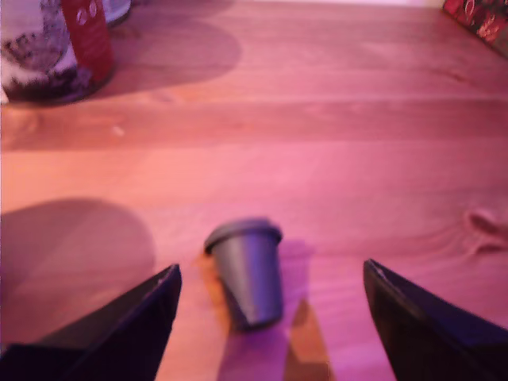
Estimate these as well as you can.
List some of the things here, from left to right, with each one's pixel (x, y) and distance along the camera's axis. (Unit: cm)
red and white can: [52, 50], 22.1 cm
dark gray rubber stopper: [244, 252], 14.9 cm

